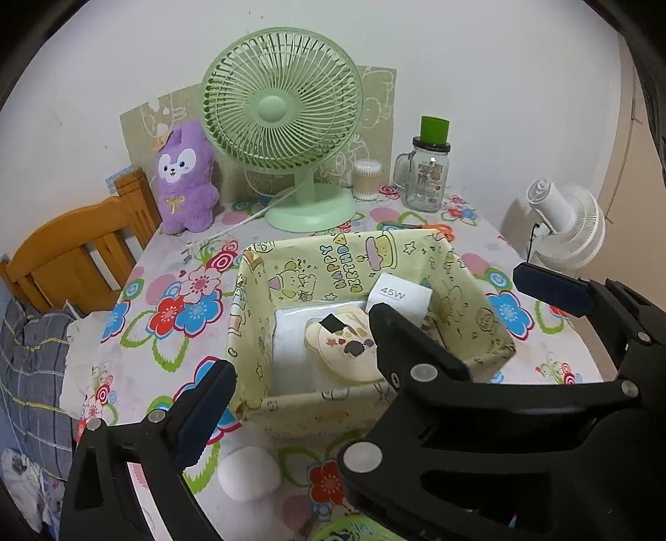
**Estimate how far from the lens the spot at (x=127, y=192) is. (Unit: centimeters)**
Approximately 38.7 centimetres.

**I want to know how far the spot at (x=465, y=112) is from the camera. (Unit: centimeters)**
Approximately 44.3 centimetres.

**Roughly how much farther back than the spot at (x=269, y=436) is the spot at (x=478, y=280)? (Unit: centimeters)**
Approximately 13.3 centimetres.

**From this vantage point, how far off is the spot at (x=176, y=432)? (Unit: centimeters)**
Approximately 6.1 centimetres.

